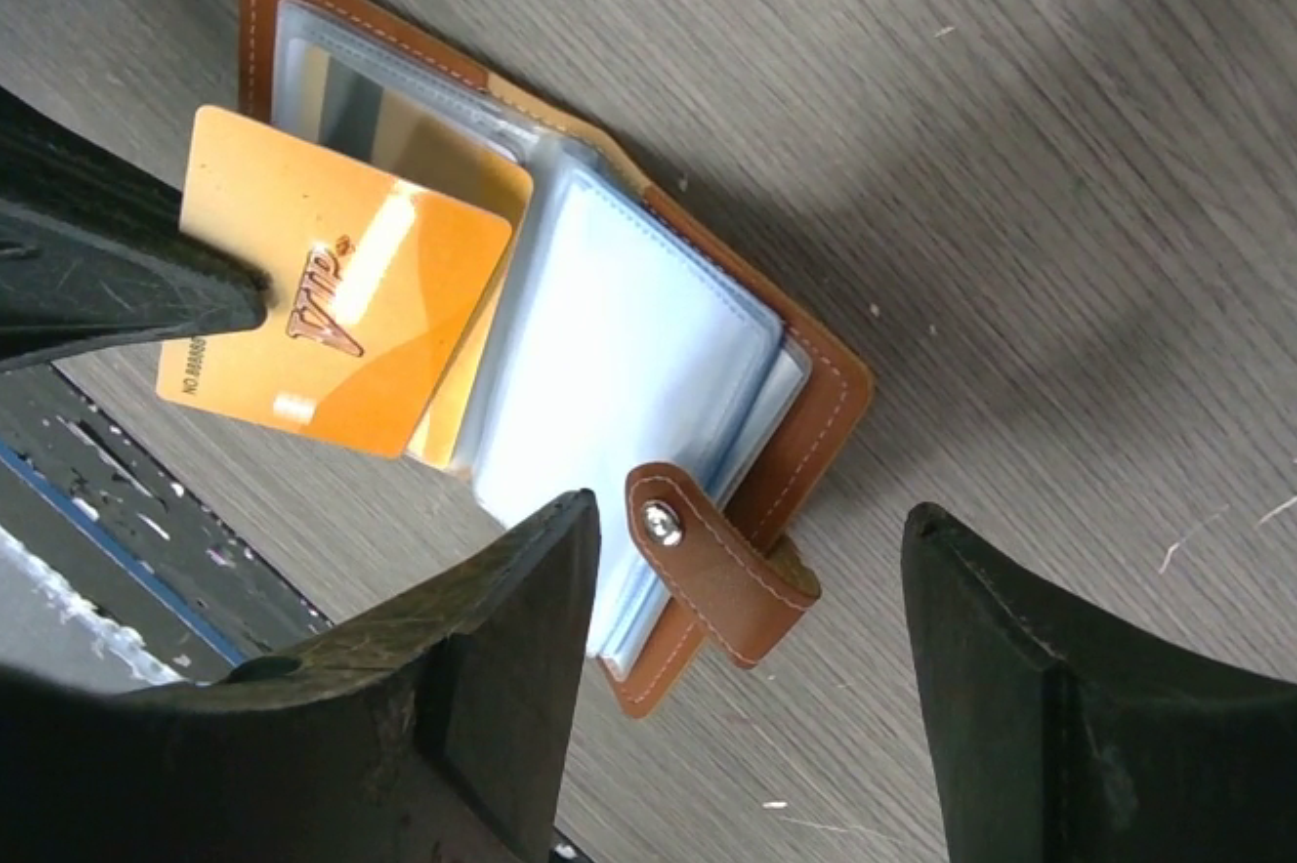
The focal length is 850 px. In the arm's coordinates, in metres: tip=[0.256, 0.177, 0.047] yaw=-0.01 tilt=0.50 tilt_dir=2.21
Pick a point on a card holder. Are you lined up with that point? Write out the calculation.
Card holder: pixel (741, 582)
Spot straight below the gripper: (746, 515)
Gap right in the image ≈ 0.001 m
Gap up in the image ≈ -0.011 m
Image right, in the arm's axes = (cos(yaw), sin(yaw)) = (cos(-0.01), sin(-0.01)) = (1.000, -0.010)
Image up, in the arm's axes = (-sin(yaw), cos(yaw)) = (0.010, 1.000)
Move = gap right × image right + gap up × image up = 0.001 × (1.000, -0.010) + (-0.011) × (0.010, 1.000) = (0.001, -0.011) m
New position = tip + move = (0.256, 0.177) + (0.001, -0.011) = (0.257, 0.166) m
Distance to move = √(0.001² + (-0.011)²) = 0.011 m
Lined up (within 0.02 m)? 0.011 < 0.02, so yes
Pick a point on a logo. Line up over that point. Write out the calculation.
Logo: pixel (309, 323)
Spot straight below the gripper: (746, 515)
Gap right in the image ≈ -0.098 m
Gap up in the image ≈ 0.021 m
Image right, in the arm's axes = (cos(yaw), sin(yaw)) = (cos(-0.01), sin(-0.01)) = (1.000, -0.010)
Image up, in the arm's axes = (-sin(yaw), cos(yaw)) = (0.010, 1.000)
Move = gap right × image right + gap up × image up = -0.098 × (1.000, -0.010) + 0.021 × (0.010, 1.000) = (-0.098, 0.022) m
New position = tip + move = (0.256, 0.177) + (-0.098, 0.022) = (0.158, 0.199) m
Distance to move = √((-0.098)² + 0.022²) = 0.100 m
Lined up already (within 0.02 m)? 0.100 ≥ 0.02, so no
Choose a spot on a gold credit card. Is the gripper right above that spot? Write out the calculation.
Gold credit card: pixel (379, 254)
Spot straight below the gripper: (746, 515)
Gap right in the image ≈ -0.078 m
Gap up in the image ≈ 0.037 m
Image right, in the arm's axes = (cos(yaw), sin(yaw)) = (cos(-0.01), sin(-0.01)) = (1.000, -0.010)
Image up, in the arm's axes = (-sin(yaw), cos(yaw)) = (0.010, 1.000)
Move = gap right × image right + gap up × image up = -0.078 × (1.000, -0.010) + 0.037 × (0.010, 1.000) = (-0.078, 0.038) m
New position = tip + move = (0.256, 0.177) + (-0.078, 0.038) = (0.178, 0.215) m
Distance to move = √((-0.078)² + 0.038²) = 0.087 m
Lined up (within 0.02 m)? 0.087 ≥ 0.02, so no
